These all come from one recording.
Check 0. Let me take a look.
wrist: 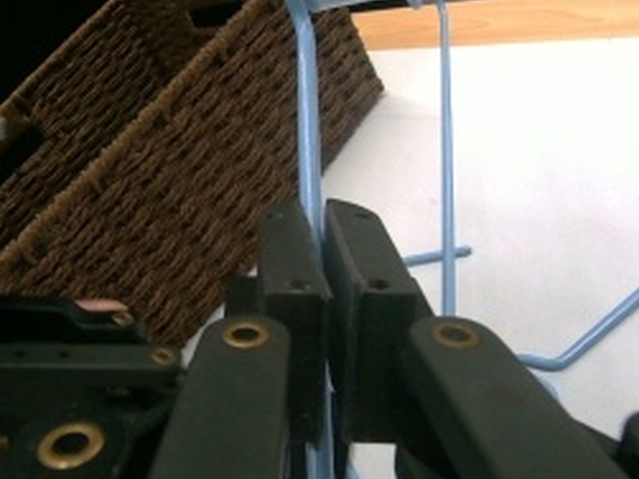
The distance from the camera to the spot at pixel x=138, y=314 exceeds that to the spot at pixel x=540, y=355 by 5.5 cm.
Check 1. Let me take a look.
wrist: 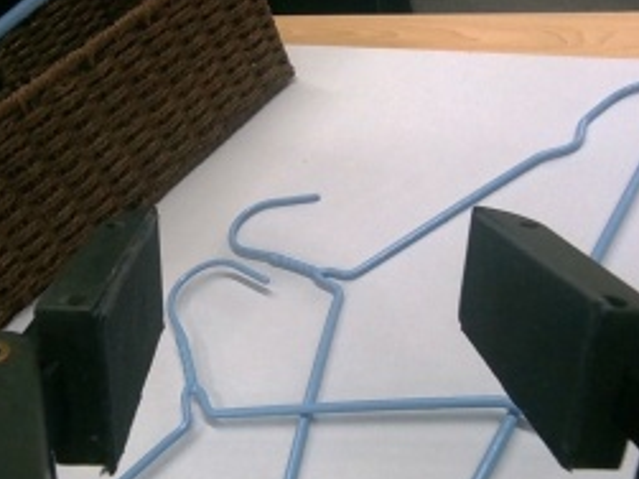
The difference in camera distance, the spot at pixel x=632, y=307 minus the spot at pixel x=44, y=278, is -28.3 cm.
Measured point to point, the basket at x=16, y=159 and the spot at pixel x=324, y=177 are 19.5 cm apart.
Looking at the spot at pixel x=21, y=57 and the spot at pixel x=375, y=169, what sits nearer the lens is the spot at pixel x=375, y=169.
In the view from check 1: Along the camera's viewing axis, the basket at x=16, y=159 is 32.3 cm out.
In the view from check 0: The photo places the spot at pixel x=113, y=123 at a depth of 51.6 cm.
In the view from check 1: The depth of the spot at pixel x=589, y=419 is 7.7 cm.
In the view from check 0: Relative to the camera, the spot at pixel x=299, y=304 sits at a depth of 8.0 cm.
